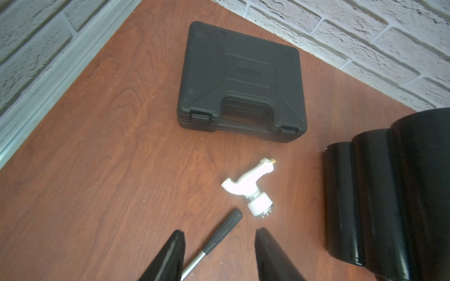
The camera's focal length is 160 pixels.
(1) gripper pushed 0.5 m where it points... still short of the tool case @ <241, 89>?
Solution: No.
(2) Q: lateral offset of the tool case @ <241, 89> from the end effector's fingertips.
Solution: Roughly 3.4 cm right for the tool case @ <241, 89>.
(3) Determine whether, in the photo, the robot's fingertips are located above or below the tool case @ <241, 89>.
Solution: The robot's fingertips appear below the tool case @ <241, 89> in the photo.
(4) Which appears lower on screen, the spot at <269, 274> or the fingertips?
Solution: In the camera image, the spot at <269, 274> appears lower than the fingertips.
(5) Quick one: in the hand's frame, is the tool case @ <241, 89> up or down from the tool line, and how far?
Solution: In gripper coordinates, the vertical correction needed to align with the tool case @ <241, 89> is 4.5 cm up.
